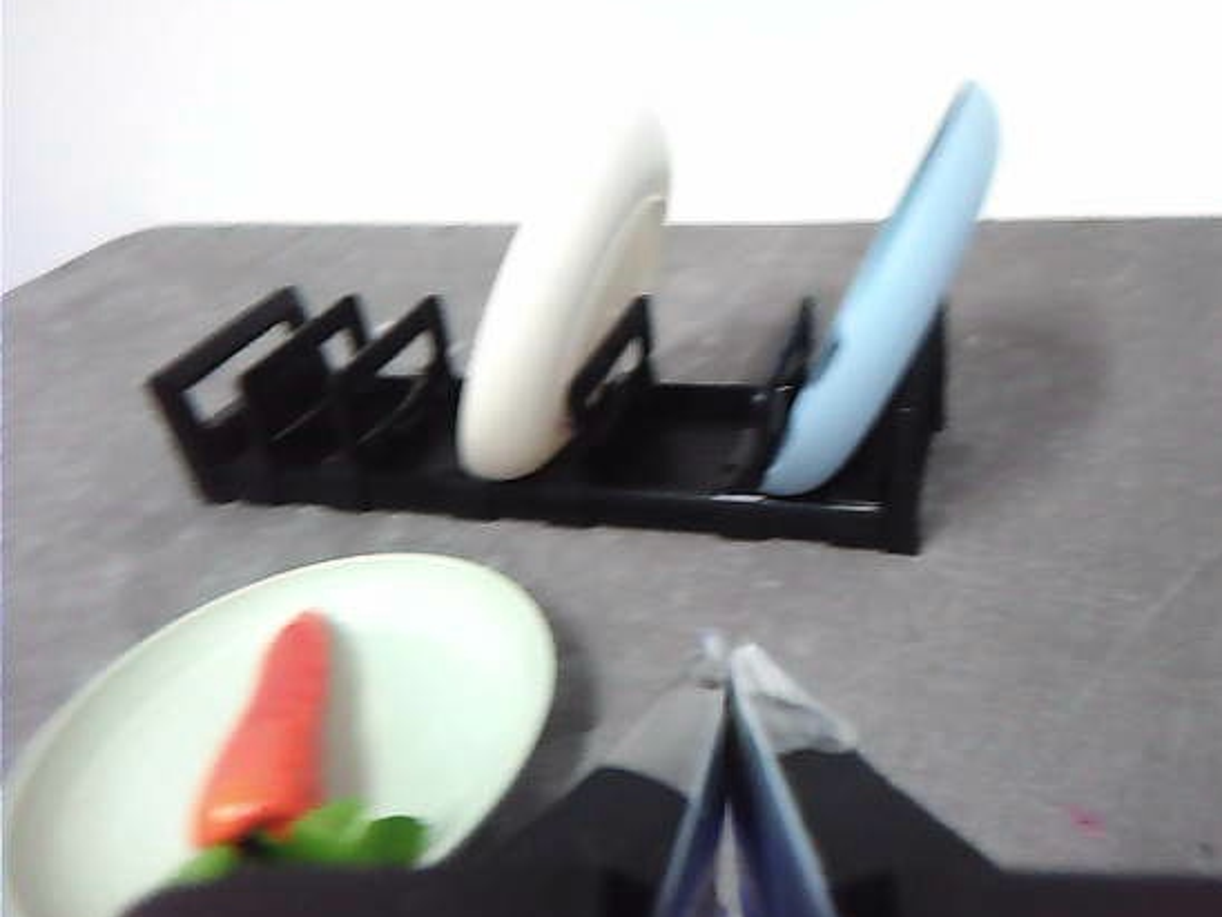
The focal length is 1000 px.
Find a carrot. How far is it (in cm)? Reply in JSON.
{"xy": [264, 782], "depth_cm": 34.1}
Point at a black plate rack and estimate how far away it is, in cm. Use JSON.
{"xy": [353, 436], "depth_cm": 52.7}
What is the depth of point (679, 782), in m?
0.09
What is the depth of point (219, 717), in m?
0.43
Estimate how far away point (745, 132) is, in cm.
78.6
